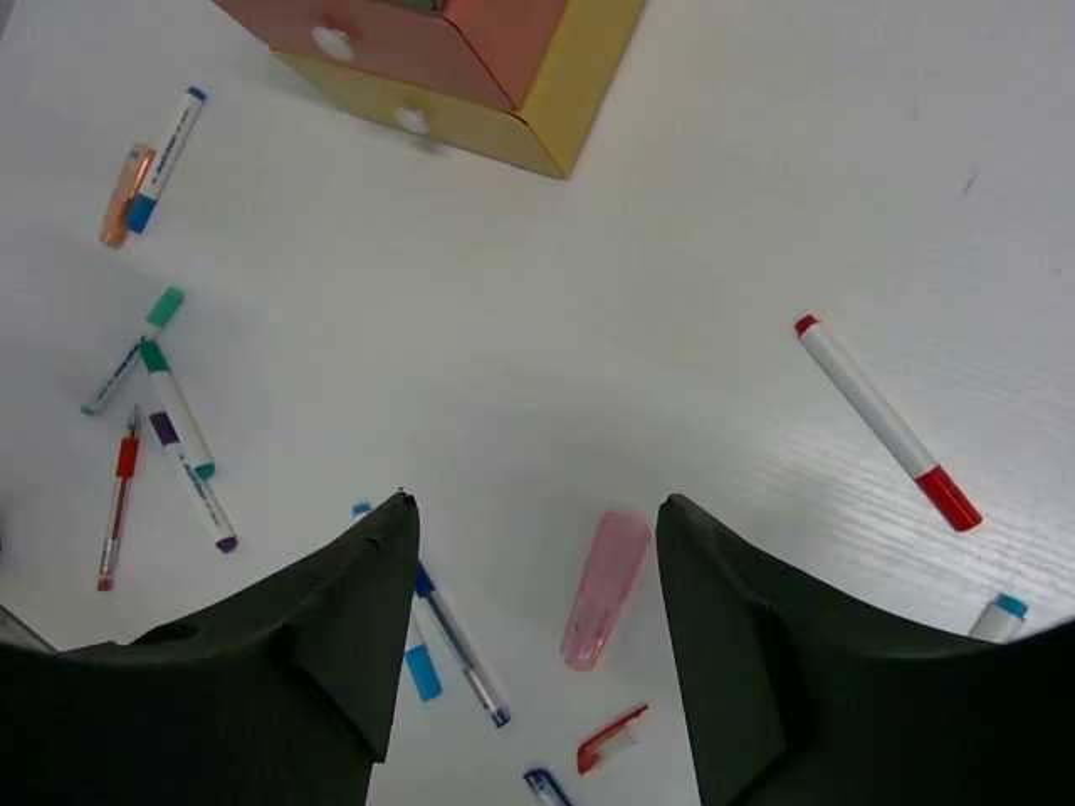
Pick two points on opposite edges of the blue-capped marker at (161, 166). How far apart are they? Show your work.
Real size ≈ 12.2 cm
Edges: (131, 230), (198, 89)
Apparent size = √((198 − 131)² + (230 − 89)²) = 156 px
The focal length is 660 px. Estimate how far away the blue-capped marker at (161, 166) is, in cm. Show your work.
Distance from the camera = focal length × real size / apparent size = 660 × 12.2 / 156 = 51.6 cm
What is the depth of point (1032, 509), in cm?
29.0
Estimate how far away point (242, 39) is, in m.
0.51
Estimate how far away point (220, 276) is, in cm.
48.2
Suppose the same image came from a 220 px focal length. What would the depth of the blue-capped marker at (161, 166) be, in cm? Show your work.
Distance from the camera = focal length × real size / apparent size = 220 × 12.2 / 156 = 17.2 cm
